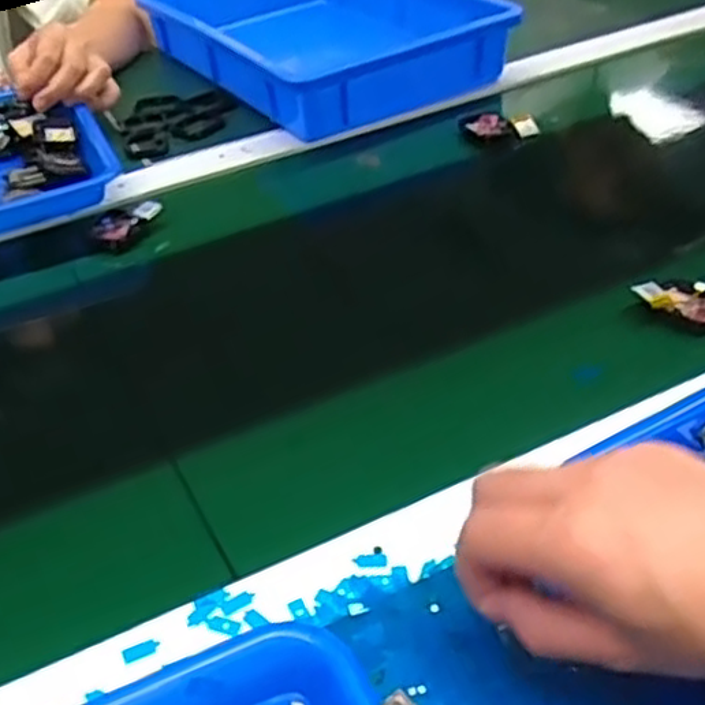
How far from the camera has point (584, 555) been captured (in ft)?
0.91

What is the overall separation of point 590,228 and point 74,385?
2.896 ft

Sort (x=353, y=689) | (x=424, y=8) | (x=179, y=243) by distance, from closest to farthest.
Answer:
(x=353, y=689), (x=179, y=243), (x=424, y=8)

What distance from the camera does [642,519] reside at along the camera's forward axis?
0.932 feet

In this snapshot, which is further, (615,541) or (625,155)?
(625,155)

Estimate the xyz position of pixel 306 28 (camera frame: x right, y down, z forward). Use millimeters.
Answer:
(-53, -368, 979)

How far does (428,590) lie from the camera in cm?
38.2

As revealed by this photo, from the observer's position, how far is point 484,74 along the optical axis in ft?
2.58

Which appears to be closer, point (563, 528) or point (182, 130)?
point (563, 528)

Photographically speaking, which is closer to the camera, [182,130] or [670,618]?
[670,618]

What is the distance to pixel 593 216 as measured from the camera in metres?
1.43

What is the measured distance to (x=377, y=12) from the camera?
939 millimetres

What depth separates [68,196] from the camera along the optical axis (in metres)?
0.64

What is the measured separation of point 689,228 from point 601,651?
1.21 metres

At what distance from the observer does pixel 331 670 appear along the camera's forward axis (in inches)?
12.92

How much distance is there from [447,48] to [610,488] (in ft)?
1.87

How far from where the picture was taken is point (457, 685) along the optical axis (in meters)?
0.35

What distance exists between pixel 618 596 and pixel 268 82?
1.899ft

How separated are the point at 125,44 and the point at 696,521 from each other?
0.84m

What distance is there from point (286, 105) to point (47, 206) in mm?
220

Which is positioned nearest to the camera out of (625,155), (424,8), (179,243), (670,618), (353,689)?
(670,618)

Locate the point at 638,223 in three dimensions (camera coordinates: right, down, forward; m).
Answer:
(0.468, -0.210, 1.412)

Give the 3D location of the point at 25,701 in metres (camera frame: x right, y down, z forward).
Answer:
(-0.141, 0.150, 0.351)
